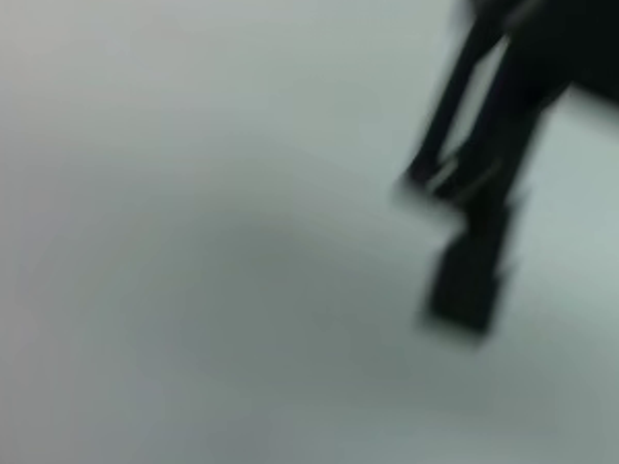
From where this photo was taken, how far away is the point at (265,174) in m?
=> ~0.426 m
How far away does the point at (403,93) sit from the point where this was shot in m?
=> ~0.465 m
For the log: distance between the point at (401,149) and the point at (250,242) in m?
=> ~0.072 m
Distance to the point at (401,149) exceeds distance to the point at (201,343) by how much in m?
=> ~0.071 m
